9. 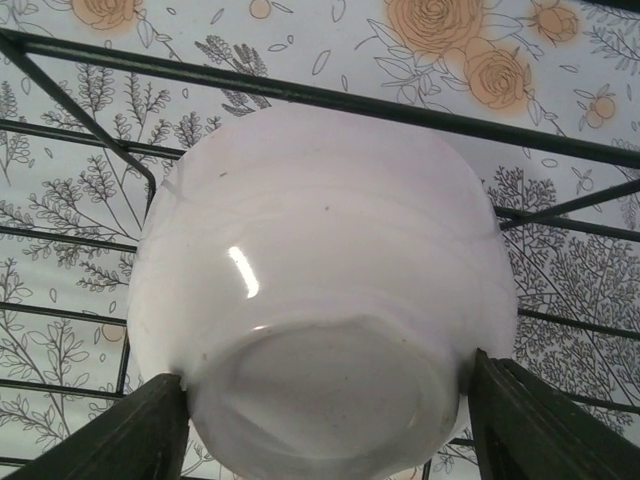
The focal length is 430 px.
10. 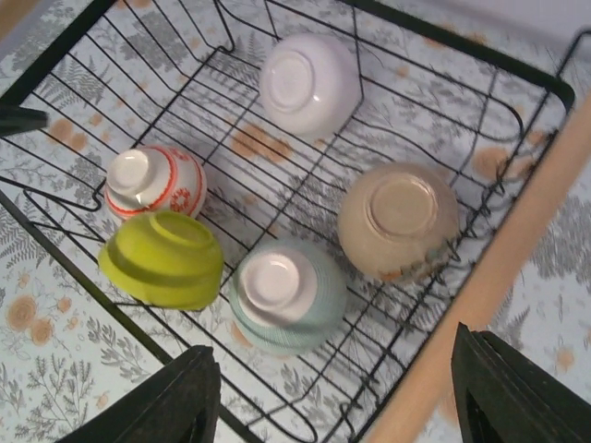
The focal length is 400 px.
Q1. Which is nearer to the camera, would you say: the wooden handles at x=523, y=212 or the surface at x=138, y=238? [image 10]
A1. wooden handles at x=523, y=212

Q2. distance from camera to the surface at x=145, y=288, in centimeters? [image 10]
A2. 33.0

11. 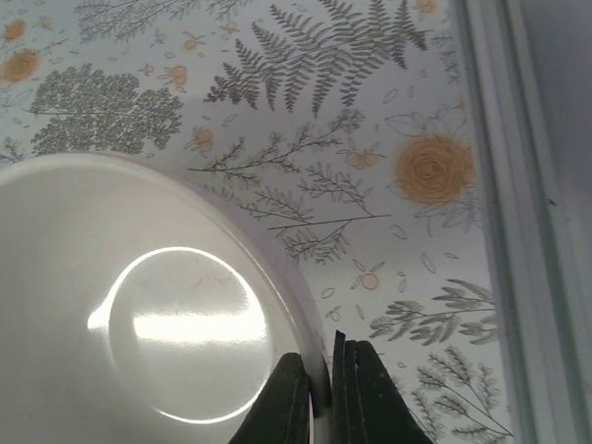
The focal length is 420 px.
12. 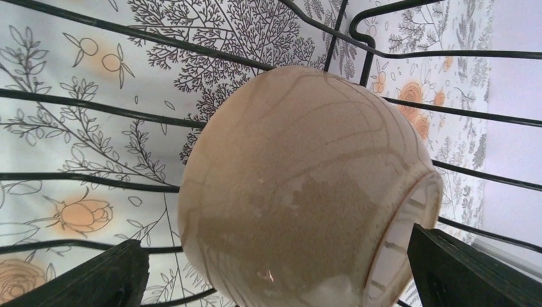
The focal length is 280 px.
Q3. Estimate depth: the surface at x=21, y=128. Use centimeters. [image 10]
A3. 25.1

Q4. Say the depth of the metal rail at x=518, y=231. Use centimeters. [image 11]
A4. 24.5

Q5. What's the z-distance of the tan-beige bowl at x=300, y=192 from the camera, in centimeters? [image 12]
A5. 8.1

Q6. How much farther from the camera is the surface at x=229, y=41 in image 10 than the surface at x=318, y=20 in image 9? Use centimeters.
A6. 37.0

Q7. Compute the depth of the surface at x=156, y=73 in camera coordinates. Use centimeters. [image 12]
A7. 12.1

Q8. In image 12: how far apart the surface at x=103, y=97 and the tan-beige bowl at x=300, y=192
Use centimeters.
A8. 9.1

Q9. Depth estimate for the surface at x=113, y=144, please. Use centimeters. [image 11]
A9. 30.6

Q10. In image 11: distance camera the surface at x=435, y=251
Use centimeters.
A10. 24.1

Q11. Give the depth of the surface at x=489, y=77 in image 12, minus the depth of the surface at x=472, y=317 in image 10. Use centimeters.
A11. 14.9

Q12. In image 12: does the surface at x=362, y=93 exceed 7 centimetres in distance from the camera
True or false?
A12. True

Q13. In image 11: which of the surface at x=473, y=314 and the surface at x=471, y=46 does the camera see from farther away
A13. surface at x=471, y=46

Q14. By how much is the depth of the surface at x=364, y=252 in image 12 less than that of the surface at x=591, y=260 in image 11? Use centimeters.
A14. 17.8

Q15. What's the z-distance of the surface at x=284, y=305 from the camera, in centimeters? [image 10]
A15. 32.5

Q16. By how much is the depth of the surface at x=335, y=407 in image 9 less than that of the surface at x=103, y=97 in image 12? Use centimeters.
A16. 2.1

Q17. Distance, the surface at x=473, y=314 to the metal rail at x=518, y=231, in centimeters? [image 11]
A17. 5.9

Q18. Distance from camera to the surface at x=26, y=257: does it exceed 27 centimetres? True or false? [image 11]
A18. False

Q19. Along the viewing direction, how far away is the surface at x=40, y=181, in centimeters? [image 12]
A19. 10.8

